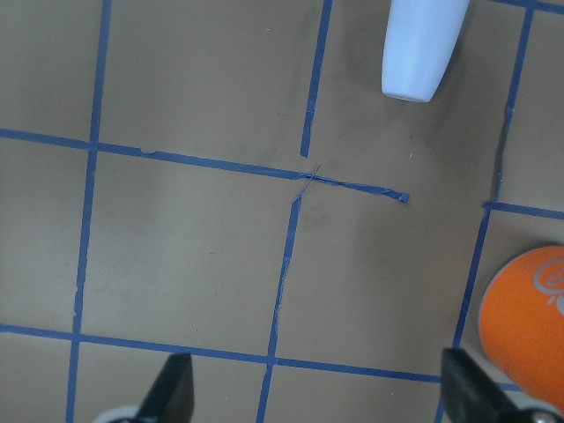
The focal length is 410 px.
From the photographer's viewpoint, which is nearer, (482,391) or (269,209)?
(482,391)

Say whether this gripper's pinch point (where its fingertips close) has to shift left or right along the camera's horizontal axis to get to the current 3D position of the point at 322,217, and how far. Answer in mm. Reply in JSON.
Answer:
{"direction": "right", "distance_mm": 36}

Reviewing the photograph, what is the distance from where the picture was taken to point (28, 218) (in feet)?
1.584

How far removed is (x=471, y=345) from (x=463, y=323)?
33 millimetres

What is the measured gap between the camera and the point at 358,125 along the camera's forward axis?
0.486m

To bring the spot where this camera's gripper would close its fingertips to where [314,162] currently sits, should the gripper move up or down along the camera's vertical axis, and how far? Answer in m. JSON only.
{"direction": "up", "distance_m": 0.118}

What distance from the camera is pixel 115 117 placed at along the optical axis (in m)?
0.471

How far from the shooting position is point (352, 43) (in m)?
0.473

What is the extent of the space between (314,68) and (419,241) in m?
0.246

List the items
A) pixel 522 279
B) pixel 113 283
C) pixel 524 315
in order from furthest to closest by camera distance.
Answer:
1. pixel 113 283
2. pixel 522 279
3. pixel 524 315

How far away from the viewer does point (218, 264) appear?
0.502 meters

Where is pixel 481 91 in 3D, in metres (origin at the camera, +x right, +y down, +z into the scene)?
(0.237, -0.145, 0.488)

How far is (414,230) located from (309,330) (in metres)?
0.182

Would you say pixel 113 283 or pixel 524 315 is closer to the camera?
pixel 524 315

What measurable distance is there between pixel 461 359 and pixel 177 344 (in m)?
0.441

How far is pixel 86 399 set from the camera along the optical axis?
1.702ft

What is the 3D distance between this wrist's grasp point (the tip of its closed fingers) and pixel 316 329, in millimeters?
372

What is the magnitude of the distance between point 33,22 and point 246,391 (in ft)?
1.656

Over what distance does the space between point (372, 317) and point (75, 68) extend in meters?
0.462

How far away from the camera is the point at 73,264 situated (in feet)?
1.618

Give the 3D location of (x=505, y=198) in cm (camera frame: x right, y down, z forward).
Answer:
(27.6, -1.8, 50.8)

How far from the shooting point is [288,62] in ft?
1.547

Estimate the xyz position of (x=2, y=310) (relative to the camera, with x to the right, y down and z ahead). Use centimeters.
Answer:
(-34.3, 11.9, 49.7)

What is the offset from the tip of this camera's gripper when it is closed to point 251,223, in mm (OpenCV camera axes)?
(-51, -45, 336)

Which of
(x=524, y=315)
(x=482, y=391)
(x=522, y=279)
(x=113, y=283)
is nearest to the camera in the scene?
(x=482, y=391)

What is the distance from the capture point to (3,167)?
47.3 centimetres
